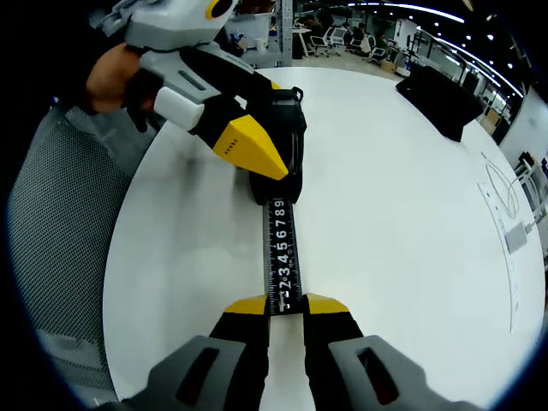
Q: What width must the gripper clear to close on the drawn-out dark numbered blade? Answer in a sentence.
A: The drawn-out dark numbered blade measures 22 millimeters across.
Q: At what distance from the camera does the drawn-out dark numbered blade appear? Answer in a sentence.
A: From the look of it, the drawn-out dark numbered blade is 112 millimeters from the camera.
